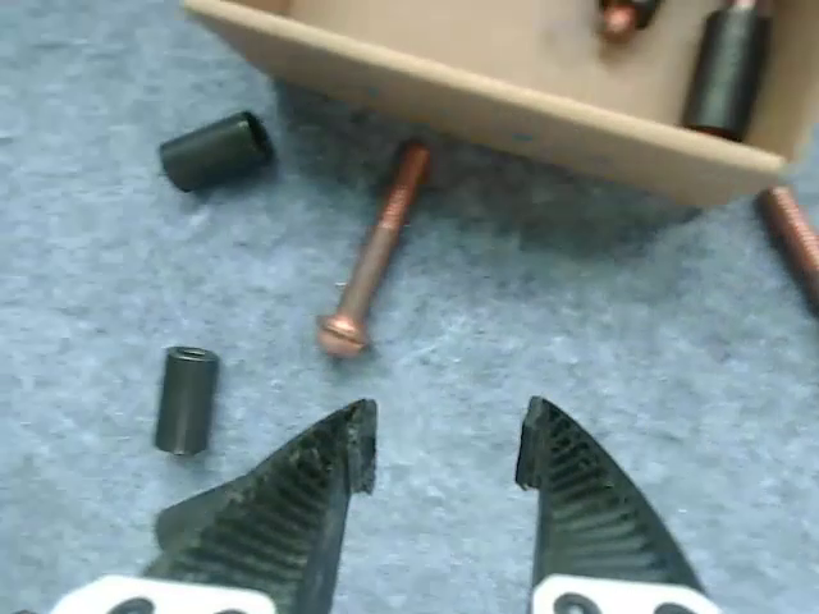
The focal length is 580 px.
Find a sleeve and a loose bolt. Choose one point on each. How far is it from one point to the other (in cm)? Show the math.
Sleeve: at (187, 398), depth ≈ 19.5 cm
Loose bolt: at (379, 251), depth ≈ 18.8 cm
Difference across the image ≈ 8.1 cm
Depth difference = 19.5 - 18.8 = 0.7 cm
Total distance = √(difference across the image² + depth difference²) = √(8.1² + 0.7²) = 8.1 cm
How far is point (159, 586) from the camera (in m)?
0.07
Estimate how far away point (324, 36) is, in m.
0.14
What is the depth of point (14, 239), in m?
0.22
